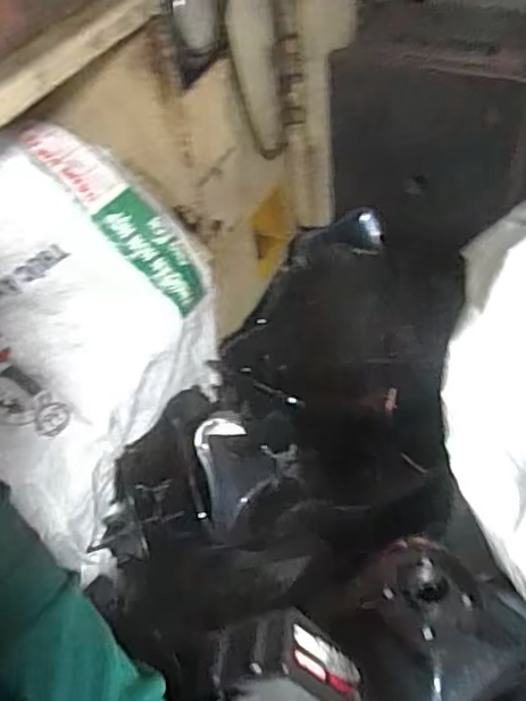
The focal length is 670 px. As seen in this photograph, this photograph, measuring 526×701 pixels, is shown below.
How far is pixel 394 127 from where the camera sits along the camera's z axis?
1.290m

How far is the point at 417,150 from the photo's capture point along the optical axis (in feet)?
4.256

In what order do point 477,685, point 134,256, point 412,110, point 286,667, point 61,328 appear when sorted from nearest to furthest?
point 286,667 < point 477,685 < point 61,328 < point 134,256 < point 412,110

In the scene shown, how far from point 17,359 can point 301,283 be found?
2.033ft

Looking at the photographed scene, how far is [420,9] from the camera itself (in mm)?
1301

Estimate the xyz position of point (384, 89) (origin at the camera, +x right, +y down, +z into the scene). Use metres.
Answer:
(0.232, -0.493, 1.250)

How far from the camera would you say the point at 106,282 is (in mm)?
962

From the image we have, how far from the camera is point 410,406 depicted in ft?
3.219

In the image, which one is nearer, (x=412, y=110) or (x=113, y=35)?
(x=113, y=35)

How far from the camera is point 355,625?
2.132 ft

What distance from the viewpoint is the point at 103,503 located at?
0.928 meters

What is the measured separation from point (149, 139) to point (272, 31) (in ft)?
1.040

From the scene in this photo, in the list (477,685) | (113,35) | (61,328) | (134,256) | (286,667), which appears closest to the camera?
(286,667)

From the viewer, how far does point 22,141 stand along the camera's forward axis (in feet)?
3.165

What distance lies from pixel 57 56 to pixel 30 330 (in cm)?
33.2

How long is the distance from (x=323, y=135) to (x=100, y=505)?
0.815 m

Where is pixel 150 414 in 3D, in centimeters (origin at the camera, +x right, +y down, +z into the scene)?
(-16.4, 9.5, 100.9)

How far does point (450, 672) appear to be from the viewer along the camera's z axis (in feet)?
1.981

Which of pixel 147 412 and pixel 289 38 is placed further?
pixel 289 38

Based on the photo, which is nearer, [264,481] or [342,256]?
[264,481]

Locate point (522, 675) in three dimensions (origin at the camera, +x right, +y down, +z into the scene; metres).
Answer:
(0.236, 0.296, 0.584)

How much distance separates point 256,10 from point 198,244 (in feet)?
1.211

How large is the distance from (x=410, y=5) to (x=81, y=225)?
0.812m
